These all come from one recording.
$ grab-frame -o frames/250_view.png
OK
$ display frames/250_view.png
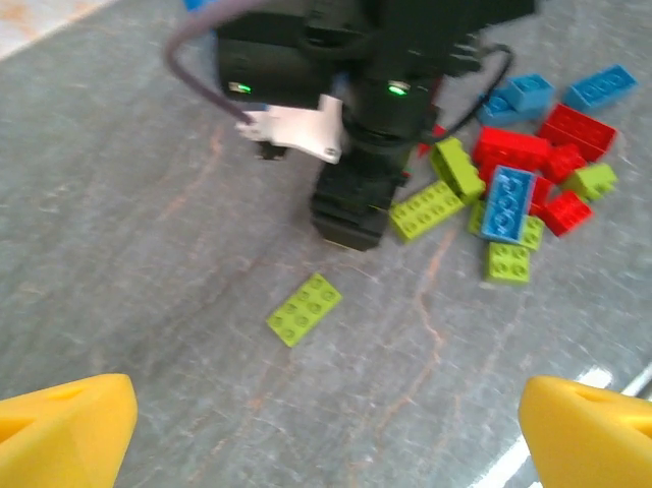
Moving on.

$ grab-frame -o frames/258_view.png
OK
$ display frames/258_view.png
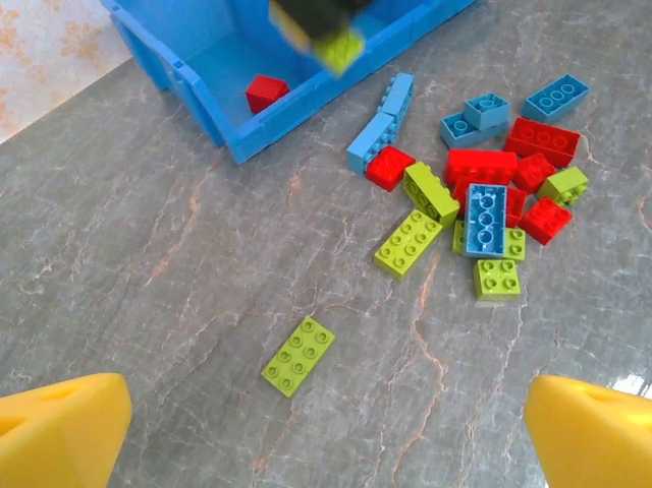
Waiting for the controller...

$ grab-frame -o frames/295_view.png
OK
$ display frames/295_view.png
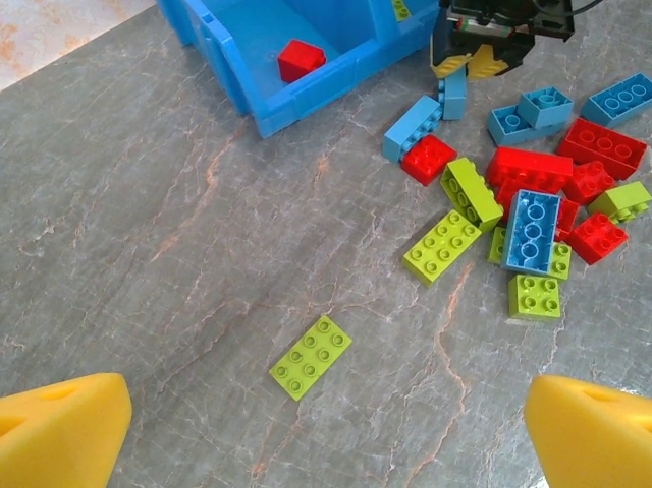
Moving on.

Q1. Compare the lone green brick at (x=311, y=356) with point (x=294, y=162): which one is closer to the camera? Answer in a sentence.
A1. The lone green brick at (x=311, y=356) is closer.

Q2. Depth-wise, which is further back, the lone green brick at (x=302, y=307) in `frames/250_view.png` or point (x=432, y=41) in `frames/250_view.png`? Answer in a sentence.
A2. The lone green brick at (x=302, y=307) in `frames/250_view.png` is further away.

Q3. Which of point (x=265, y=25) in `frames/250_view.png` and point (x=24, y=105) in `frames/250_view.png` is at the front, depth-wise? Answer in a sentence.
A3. Point (x=265, y=25) in `frames/250_view.png` is closer to the camera.

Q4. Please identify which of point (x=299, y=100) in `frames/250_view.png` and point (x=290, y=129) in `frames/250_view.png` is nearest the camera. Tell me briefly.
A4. Point (x=299, y=100) in `frames/250_view.png`, by the look of it.

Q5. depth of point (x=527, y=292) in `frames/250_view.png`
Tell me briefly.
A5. 35.9cm from the camera.

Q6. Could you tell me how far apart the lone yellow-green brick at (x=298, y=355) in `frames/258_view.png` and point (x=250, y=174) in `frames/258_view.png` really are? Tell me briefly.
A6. About 21.2cm apart.

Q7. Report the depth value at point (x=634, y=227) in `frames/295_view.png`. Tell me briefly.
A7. 35.1cm or so.

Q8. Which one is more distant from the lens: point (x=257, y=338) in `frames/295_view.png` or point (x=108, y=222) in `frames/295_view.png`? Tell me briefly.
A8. Farther: point (x=108, y=222) in `frames/295_view.png`

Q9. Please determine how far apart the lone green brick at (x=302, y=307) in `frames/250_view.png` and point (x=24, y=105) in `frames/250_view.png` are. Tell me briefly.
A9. Approximately 40.5cm.

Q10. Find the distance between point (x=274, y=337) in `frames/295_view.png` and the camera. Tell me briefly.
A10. 33.3cm.

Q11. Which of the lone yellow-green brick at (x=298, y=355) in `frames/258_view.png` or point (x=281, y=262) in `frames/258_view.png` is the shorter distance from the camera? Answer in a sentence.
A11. The lone yellow-green brick at (x=298, y=355) in `frames/258_view.png` is closest.

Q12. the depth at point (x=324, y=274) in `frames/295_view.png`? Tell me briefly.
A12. 35.3cm.

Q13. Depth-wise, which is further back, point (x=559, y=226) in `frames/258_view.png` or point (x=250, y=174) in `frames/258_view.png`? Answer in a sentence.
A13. Point (x=250, y=174) in `frames/258_view.png` is the farther one.

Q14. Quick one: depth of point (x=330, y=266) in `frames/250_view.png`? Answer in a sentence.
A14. I'd estimate 37.5cm.

